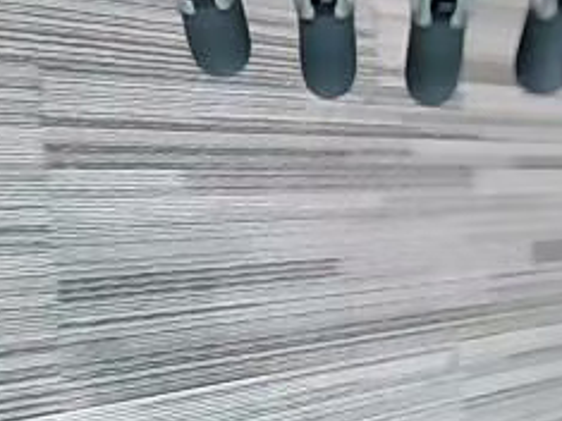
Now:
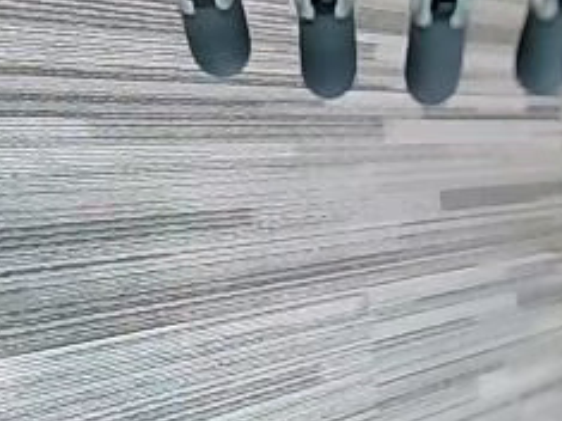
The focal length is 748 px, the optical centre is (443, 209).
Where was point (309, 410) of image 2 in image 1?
out of view
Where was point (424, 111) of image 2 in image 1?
[512, 159]
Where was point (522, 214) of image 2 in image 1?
out of view
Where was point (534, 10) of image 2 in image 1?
on the gripper
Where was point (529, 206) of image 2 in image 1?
out of view
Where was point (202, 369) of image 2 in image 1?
out of view
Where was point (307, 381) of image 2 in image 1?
out of view
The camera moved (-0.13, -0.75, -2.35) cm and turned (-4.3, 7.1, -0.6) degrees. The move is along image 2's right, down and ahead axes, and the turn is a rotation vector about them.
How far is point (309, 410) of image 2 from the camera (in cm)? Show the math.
Match in image 1: out of view, so can't triangulate
Depth ~ 79.0 cm
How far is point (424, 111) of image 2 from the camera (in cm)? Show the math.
Match in image 1: (512, 159)
Lens distortion: small
Corrected for the turn = (512, 159) rotated by (4.3, -7.1, 0.6) degrees = (420, 103)
Shift in y = 103 - 111 = -8 px, too small to triangulate
Depth ~ 90.9 cm
